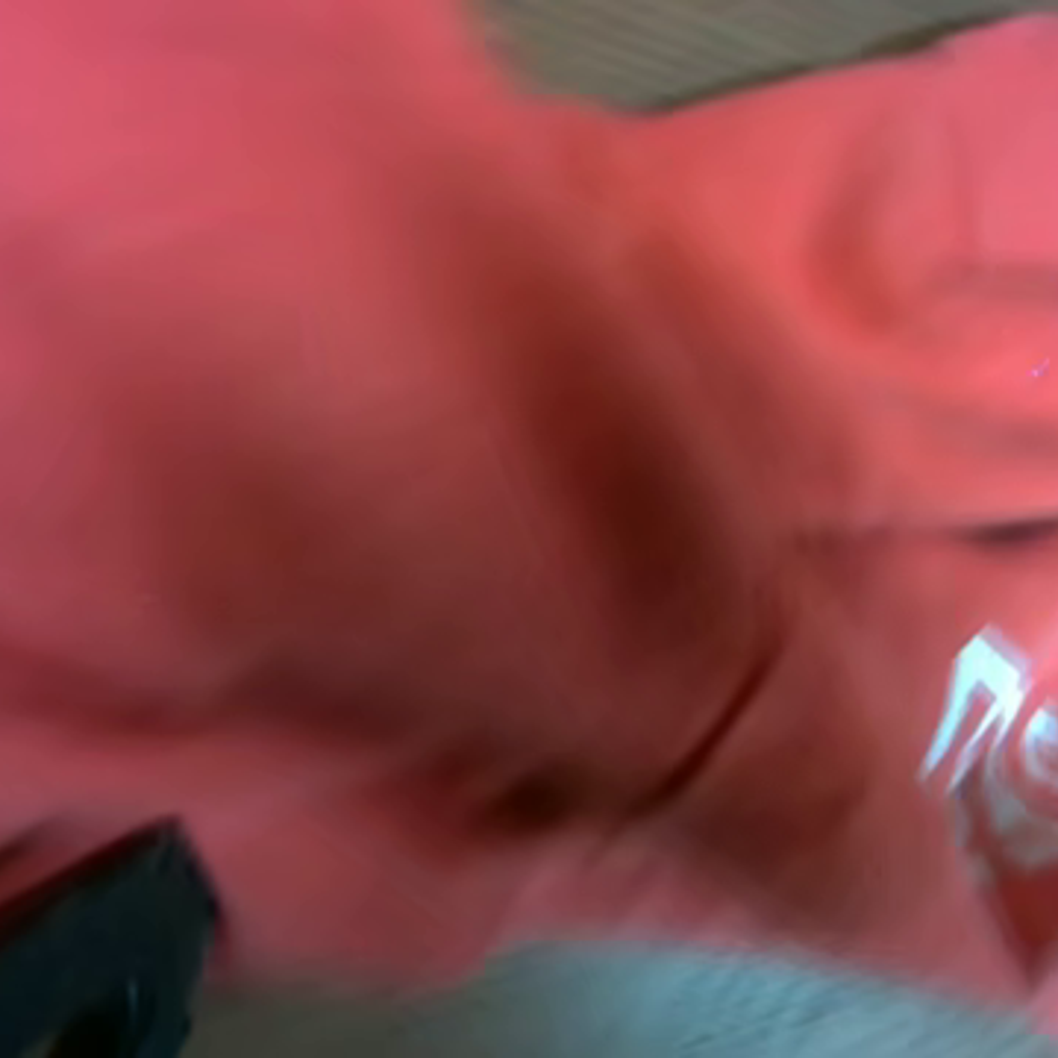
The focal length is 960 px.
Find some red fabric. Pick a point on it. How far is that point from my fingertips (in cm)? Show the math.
Where the fingertips would meet: at (663, 869), depth ≈ 9.5 cm
Red fabric: at (630, 518), depth ≈ 13.7 cm
Ahead = object depth - fingertip depth = 13.7 - 9.5 = 4.2 cm
Right of the fingertips ≈ -0.5 cm
Down from the fingertips ≈ -3.6 cm
Distance = √(ahead² + right² + down²) = √(4.2² + (-0.5)² + (-3.6)²) = 5.6 cm
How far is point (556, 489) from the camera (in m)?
0.130
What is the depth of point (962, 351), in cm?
16.7
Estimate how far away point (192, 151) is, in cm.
10.1
